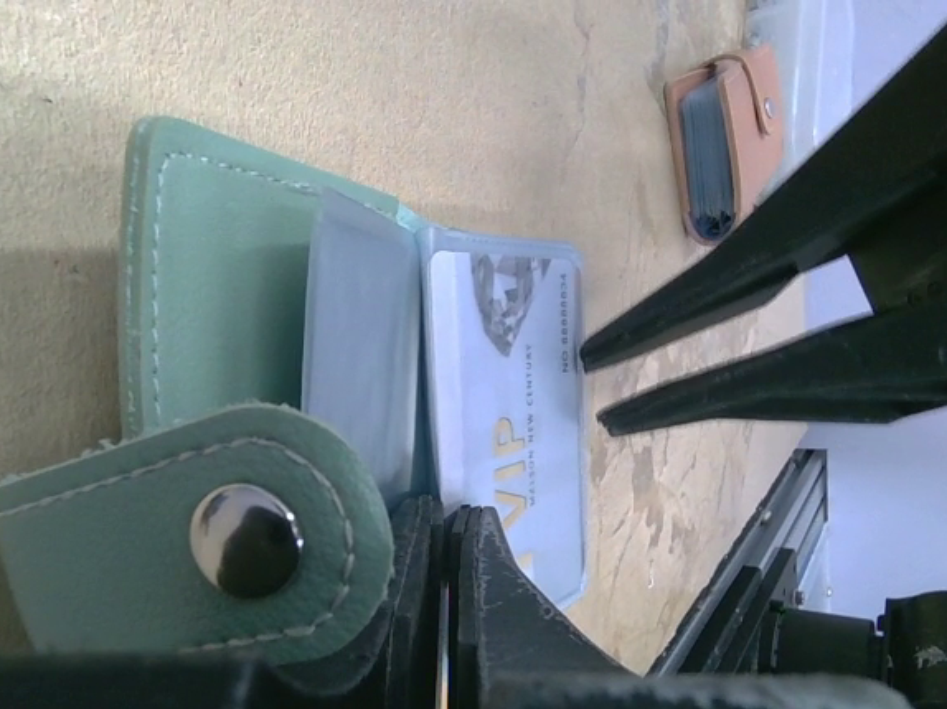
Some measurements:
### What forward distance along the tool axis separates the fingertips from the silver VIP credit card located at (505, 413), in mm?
23mm

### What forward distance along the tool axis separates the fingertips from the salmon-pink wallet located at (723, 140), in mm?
213mm

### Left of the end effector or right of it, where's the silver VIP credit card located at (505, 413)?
right

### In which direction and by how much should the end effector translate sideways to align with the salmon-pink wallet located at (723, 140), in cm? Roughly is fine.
right by 11cm

